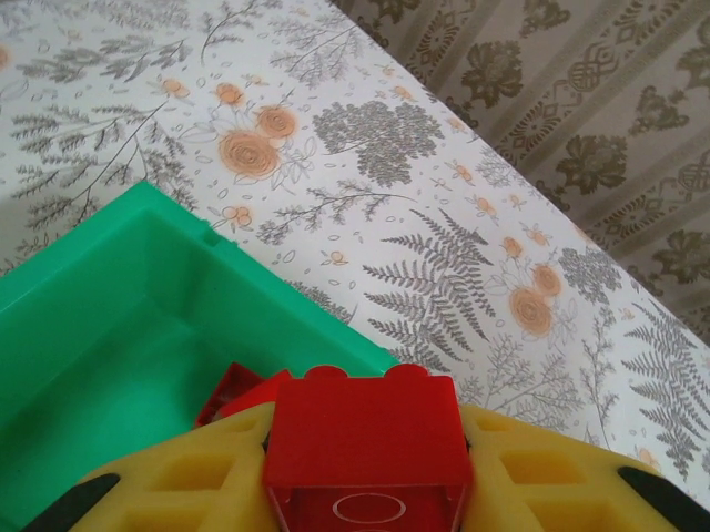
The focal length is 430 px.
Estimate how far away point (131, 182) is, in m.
0.249
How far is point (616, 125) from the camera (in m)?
0.410
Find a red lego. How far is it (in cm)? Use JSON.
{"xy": [368, 453], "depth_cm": 6.9}
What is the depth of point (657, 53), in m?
0.361
